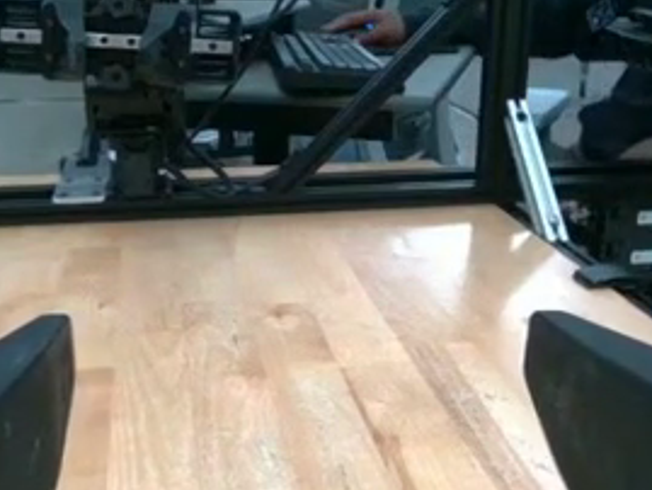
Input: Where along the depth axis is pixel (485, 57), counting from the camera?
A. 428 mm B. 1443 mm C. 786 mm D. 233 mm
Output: C
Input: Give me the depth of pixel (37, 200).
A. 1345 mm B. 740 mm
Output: B
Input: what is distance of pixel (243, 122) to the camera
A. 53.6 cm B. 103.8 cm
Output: B
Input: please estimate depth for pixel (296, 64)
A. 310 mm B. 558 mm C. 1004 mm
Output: C
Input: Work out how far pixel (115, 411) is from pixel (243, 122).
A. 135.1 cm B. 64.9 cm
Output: B
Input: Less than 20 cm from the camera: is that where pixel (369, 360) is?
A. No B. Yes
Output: A
